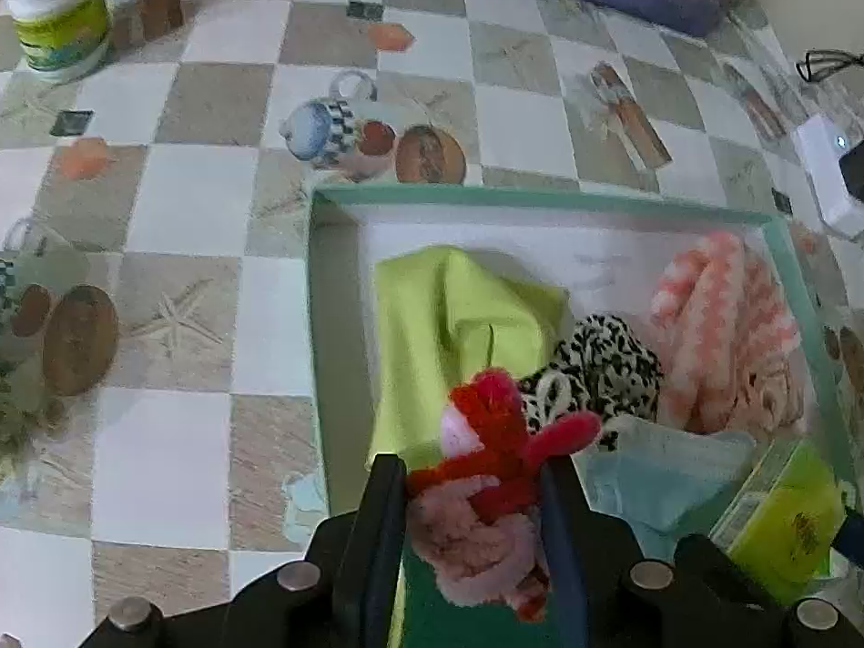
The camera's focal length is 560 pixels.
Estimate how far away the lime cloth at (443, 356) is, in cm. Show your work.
Real size ~ 6.6 cm
Opposite edges: (379, 354), (547, 361)
Apparent size = sqrt((547 - 379)**2 + (361 - 354)**2) = 168 px
Depth = focal length * real size / apparent size = 560 * 6.6 / 168 = 22.0 cm
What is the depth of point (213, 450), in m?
0.213
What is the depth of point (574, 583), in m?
0.084
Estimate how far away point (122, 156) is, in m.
0.247
